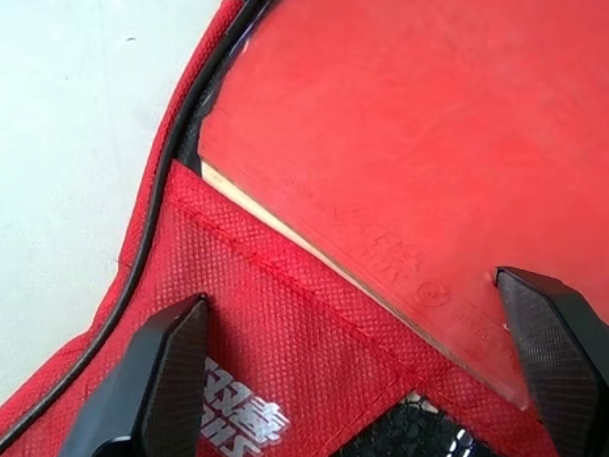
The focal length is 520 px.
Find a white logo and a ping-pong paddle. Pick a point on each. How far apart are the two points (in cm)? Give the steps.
White logo: pixel (244, 414), depth ≈ 14.2 cm
Ping-pong paddle: pixel (505, 126), depth ≈ 16.5 cm
Offset across the image ≈ 11.6 cm
Depth offset = 16.5 − 14.2 = 2.3 cm
Total distance = √(offset across the image² + depth offset²) = √(11.6² + 2.3²) = 11.8 cm
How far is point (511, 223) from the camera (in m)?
0.158
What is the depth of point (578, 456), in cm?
9.4
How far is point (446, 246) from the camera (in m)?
0.156
